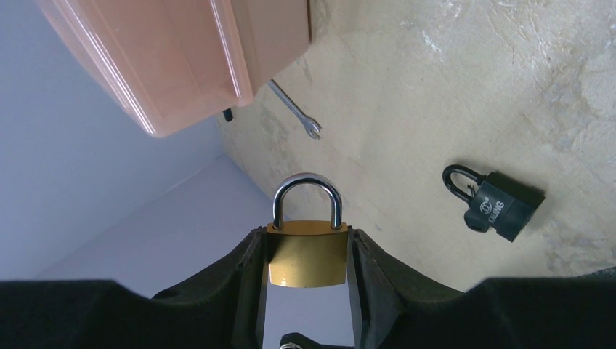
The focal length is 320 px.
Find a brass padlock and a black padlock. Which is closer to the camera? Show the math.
Brass padlock: pixel (306, 243), depth ≈ 13.9 cm
Black padlock: pixel (503, 203), depth ≈ 27.8 cm
Comparison: 13.9 < 27.8
Answer: brass padlock
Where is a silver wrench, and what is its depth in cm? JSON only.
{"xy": [311, 125], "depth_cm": 48.6}
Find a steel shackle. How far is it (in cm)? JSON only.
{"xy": [302, 178], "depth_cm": 13.6}
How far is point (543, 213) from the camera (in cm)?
28.3
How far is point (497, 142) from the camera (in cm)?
27.6
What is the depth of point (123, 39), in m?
0.23
